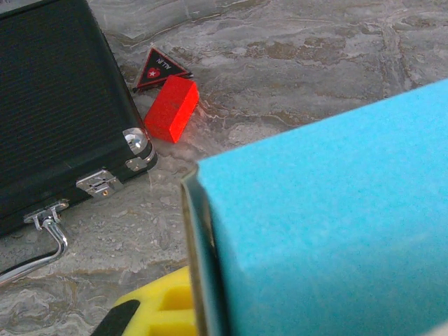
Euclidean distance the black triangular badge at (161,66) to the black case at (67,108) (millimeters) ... 124
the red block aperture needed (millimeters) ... 38
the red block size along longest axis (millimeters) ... 66
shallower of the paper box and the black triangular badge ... paper box
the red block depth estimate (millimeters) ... 263
